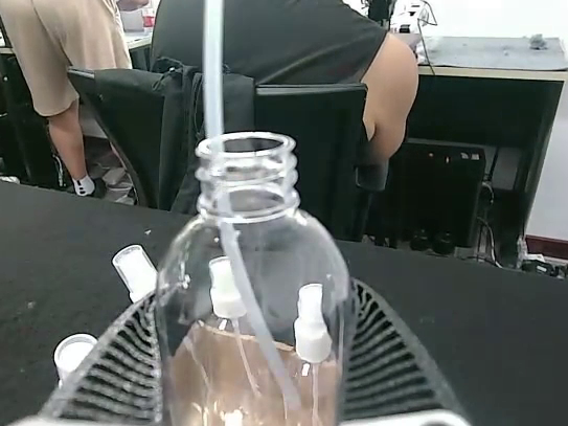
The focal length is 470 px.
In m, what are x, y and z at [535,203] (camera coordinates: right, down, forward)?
(0.948, -0.036, 1.818)

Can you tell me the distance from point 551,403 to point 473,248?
158.4cm

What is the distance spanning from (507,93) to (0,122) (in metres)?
2.24

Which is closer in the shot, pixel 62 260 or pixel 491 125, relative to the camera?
pixel 62 260

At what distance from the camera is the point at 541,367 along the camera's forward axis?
36.1 cm

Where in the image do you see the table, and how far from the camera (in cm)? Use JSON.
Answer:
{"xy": [13, 273], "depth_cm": 52.4}

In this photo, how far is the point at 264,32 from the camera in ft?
2.29

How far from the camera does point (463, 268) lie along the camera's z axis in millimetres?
470

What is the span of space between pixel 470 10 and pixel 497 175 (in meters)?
0.58

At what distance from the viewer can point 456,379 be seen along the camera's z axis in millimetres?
356

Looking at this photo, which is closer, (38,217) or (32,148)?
(38,217)

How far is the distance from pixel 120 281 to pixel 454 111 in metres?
1.47

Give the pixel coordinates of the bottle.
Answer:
(248, 273)

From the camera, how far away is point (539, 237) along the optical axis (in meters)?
1.86

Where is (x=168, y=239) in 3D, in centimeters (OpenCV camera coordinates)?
(-13.7, 3.1, 56.4)

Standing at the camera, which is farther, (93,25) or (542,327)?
(93,25)

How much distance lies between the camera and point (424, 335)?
15.60 inches

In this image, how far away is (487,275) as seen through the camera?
458mm

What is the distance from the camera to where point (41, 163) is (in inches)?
92.54
